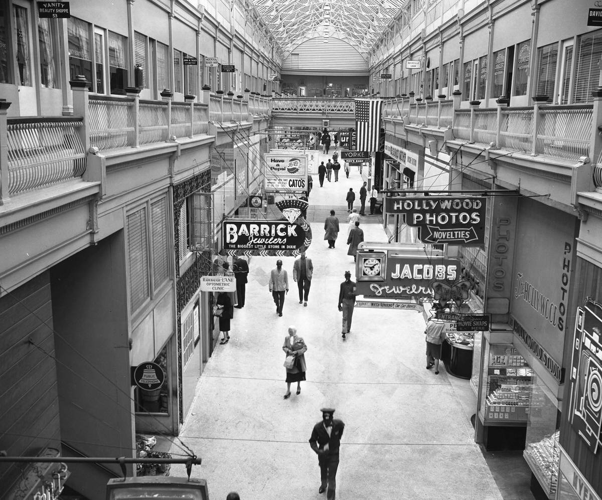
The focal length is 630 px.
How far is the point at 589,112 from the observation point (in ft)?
24.6

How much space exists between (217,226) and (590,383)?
10990mm

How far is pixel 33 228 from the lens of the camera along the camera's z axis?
6.04 m

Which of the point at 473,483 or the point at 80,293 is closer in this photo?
the point at 80,293

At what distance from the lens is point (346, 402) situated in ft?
44.9

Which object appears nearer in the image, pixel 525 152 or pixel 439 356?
pixel 525 152

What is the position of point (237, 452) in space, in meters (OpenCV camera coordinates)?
(-1.19, 3.77, 11.65)

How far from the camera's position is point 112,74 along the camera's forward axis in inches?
467

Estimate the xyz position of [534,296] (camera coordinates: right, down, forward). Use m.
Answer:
(3.77, 0.75, 10.10)

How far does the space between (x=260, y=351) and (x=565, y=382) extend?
956cm

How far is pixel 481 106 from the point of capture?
17.2 meters

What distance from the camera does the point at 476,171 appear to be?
1273 cm

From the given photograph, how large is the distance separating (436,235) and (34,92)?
656cm

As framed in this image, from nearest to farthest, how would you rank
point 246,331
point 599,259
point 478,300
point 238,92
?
point 599,259, point 478,300, point 246,331, point 238,92

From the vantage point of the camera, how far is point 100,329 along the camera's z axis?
9203 mm

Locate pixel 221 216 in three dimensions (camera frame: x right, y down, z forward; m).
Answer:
(-2.17, -0.92, 17.20)

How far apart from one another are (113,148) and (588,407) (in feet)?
22.4

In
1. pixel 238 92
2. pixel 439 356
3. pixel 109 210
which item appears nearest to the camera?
pixel 109 210

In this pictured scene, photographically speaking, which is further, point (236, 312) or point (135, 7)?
point (236, 312)

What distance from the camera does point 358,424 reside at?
42.0ft

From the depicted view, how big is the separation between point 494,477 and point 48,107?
31.6ft

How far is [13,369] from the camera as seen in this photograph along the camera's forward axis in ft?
23.4

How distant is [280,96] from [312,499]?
41.1 meters
